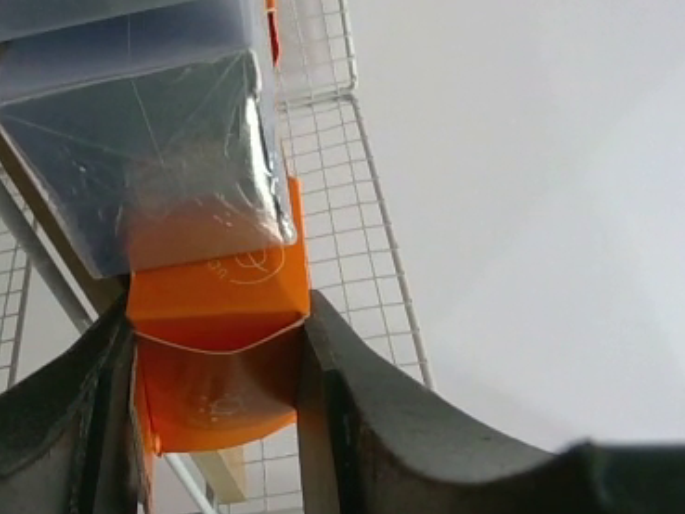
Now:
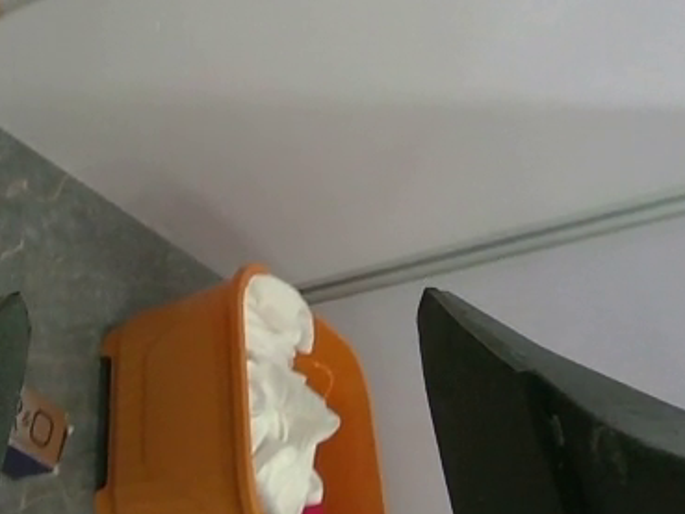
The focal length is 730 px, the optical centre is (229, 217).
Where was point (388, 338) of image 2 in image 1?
out of view
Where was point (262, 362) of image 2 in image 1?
out of view
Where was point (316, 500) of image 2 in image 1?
out of view
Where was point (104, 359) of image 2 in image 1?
out of view
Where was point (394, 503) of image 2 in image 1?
out of view
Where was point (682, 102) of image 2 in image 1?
hidden
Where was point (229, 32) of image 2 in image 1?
hidden
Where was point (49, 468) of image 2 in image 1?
out of view
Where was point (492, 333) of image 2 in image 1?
on the gripper
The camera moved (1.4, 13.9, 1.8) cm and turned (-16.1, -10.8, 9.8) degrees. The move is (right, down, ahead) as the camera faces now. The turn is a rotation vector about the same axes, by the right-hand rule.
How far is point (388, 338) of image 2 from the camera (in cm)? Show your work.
Same point in image 1: out of view, so can't triangulate
Depth: about 102.1 cm
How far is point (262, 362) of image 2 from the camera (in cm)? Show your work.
Same point in image 1: out of view, so can't triangulate
Depth: about 70.5 cm
